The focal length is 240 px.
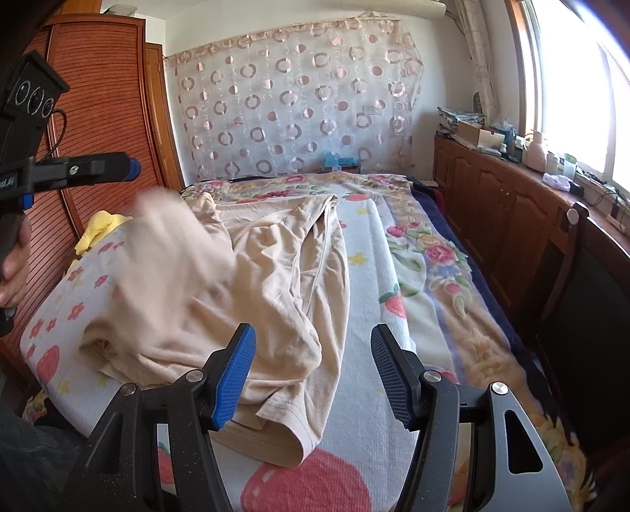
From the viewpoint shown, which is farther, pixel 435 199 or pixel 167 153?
pixel 167 153

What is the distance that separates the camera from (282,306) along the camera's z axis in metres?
0.196

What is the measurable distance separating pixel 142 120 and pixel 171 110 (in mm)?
1089

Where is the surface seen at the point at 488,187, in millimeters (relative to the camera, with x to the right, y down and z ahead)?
(1040, -478, 1109)

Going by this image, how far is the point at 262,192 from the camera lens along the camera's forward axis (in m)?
1.324

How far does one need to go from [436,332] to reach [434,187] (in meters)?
1.759

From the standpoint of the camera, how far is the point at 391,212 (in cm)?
99.5

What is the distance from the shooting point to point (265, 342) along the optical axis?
0.178 meters

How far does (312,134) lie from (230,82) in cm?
93.0

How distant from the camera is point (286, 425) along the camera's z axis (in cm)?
11.7

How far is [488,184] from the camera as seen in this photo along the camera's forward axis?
3.607ft

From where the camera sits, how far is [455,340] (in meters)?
0.466

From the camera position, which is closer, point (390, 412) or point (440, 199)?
point (390, 412)

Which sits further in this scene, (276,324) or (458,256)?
(458,256)

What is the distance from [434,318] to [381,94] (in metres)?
1.914

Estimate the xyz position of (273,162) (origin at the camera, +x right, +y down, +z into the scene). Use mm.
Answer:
(-377, -973, 2076)

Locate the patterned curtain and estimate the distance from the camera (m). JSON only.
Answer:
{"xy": [299, 106], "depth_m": 1.747}

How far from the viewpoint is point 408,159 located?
190.1cm

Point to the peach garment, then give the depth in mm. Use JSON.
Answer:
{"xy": [283, 275], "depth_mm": 239}

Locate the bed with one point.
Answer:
(365,355)
